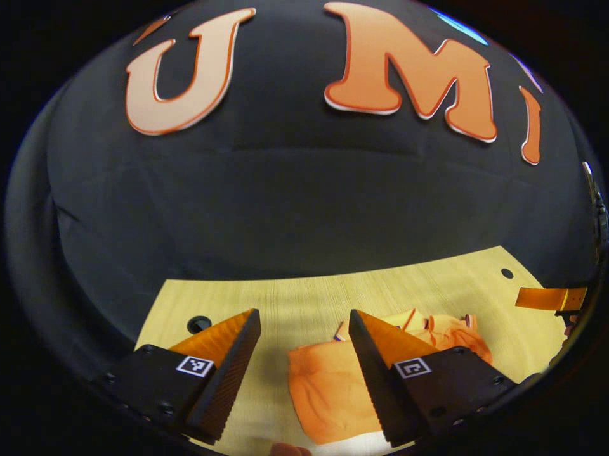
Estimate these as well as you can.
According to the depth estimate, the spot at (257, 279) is 18.5 in from the camera.
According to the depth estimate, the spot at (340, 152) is 12.6 in from the camera.
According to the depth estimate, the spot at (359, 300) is 16.1 in from the camera.
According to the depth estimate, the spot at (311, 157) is 12.6 in from the camera.
